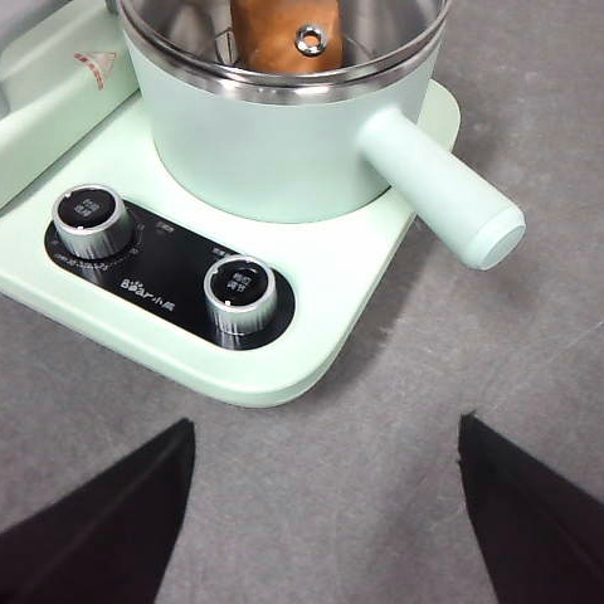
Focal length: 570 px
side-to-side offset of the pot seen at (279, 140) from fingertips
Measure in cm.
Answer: About 2.2 centimeters to the left, I think.
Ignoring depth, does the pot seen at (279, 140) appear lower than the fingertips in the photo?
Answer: No.
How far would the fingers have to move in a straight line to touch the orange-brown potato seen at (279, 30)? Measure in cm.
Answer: That's about 22.3 centimeters.
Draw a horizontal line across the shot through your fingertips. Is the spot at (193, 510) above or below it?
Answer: In the shot, the spot at (193, 510) is below the fingertips.
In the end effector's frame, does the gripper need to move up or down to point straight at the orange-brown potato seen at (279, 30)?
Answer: Move up.
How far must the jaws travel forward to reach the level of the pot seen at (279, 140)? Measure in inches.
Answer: That'd be 6.5 inches.
